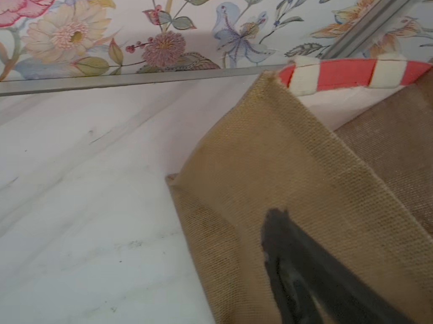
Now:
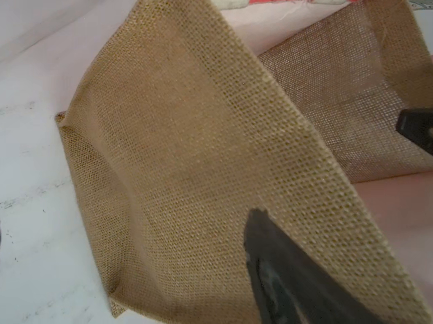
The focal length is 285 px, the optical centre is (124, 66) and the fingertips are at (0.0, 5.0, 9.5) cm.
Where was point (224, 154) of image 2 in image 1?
[313, 190]
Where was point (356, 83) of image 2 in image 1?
[429, 152]
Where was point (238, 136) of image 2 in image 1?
[321, 176]
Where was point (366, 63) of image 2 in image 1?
out of view
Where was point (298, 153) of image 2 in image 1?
[362, 183]
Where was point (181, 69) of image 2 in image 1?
[276, 134]
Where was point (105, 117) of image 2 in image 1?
[221, 169]
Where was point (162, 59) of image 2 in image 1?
[261, 128]
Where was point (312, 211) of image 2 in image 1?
[378, 221]
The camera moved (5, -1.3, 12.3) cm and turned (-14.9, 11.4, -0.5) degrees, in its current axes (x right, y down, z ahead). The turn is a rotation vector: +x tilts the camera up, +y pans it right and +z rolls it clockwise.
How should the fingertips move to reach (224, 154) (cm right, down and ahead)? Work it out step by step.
Match in image 1: (313, 190)
Lens distortion: small, but non-square pixels can throw off triangulation
Estimated depth ≈ 13.7 cm
Right of the camera ≈ 4.8 cm
Down from the camera ≈ 4.0 cm
From the fingertips = (right, down, depth) - fingertips = (4.8, 4.0, 13.7) - (0.0, 5.0, 9.5) = (4.8, -1.0, 4.2) cm
Would the fingertips close on that exact spot? no
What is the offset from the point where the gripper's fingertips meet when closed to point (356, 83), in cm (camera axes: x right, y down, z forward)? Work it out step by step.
Match in image 1: (429, 152)
Lens distortion: small
With the camera's turn undone = (429, 152) rotated by (14.9, -11.4, 0.5) degrees = (319, 70)
Shift in x = 319 - 356 = -37 px
Pixels from centre = 319 - 124 = 195 px
Depth = (focal length · move right - pixels from centre · move ahead) / shift = (285 · 5 - 195 · 12.3) / (-37) = (1425 - 2398.5) / (-37) = -973.5 / (-37) = 26.3 cm
Right of the camera ≈ 21.6 cm
Down from the camera ≈ 1.5 cm
From the fingertips = (right, down, depth) - fingertips = (21.6, 1.5, 26.3) - (0.0, 5.0, 9.5) = (21.6, -3.5, 16.8) cm
Would the fingertips close on that exact spot? no
